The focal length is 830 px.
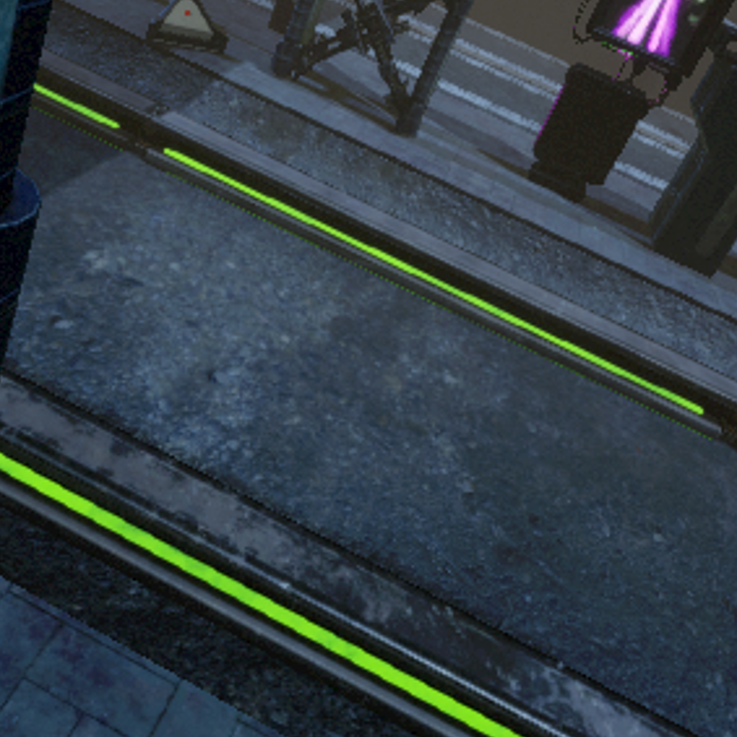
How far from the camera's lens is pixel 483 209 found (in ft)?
45.8

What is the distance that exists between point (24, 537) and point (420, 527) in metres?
3.92

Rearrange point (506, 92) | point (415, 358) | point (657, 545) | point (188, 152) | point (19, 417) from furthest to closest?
1. point (506, 92)
2. point (188, 152)
3. point (415, 358)
4. point (657, 545)
5. point (19, 417)

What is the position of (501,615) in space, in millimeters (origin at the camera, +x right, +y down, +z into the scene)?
(1261, 2274, 8660)

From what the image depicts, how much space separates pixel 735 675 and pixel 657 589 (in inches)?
40.5

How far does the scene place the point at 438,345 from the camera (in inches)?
471

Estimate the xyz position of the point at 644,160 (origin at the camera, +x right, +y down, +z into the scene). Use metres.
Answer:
(6.67, -5.12, 19.79)

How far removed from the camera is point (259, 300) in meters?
11.1

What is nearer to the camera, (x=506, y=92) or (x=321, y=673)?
(x=321, y=673)

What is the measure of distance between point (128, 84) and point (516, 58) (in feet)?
45.4

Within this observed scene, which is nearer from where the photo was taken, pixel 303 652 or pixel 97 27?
pixel 303 652

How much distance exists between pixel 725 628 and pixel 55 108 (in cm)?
1154

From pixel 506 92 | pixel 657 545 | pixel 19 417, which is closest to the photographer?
pixel 19 417

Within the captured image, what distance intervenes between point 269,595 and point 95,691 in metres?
1.85

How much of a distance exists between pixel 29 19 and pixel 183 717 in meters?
4.64

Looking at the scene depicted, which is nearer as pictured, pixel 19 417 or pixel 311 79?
pixel 19 417

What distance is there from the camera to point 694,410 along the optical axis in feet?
42.3

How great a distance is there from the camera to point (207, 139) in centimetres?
1252

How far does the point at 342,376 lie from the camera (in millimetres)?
10534

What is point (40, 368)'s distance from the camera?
8648mm

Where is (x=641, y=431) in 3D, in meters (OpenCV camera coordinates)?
(3.84, 0.77, 12.28)

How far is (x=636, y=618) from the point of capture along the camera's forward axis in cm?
938

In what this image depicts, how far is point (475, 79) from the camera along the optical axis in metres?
20.0
